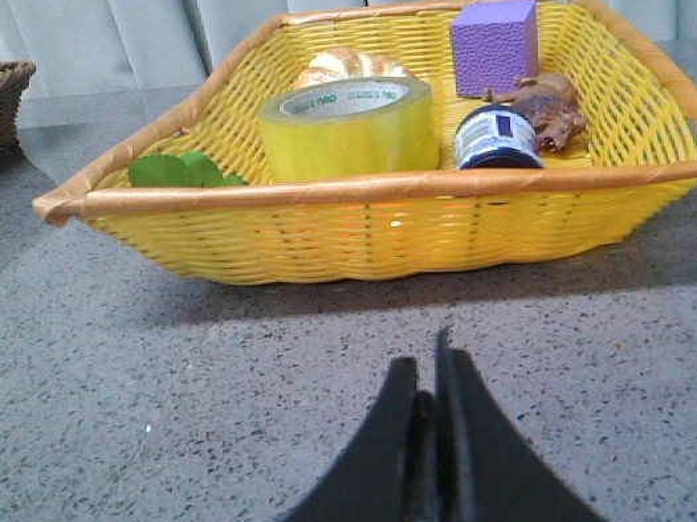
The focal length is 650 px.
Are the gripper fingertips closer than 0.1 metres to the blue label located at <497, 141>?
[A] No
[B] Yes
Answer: [A] No
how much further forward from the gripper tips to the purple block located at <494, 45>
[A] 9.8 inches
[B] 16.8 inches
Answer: [B] 16.8 inches
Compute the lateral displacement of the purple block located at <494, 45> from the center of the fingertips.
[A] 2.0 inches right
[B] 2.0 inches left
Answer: [A] 2.0 inches right
